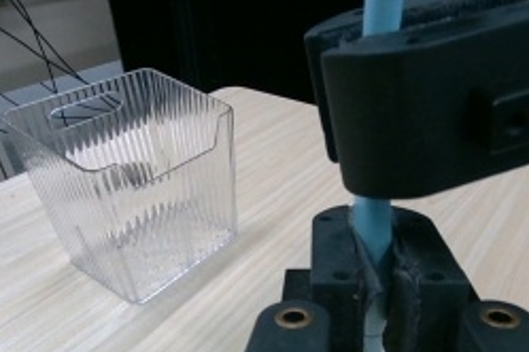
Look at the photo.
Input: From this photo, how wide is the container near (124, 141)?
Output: 13.0 cm
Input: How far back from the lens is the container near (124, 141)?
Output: 34.1 cm
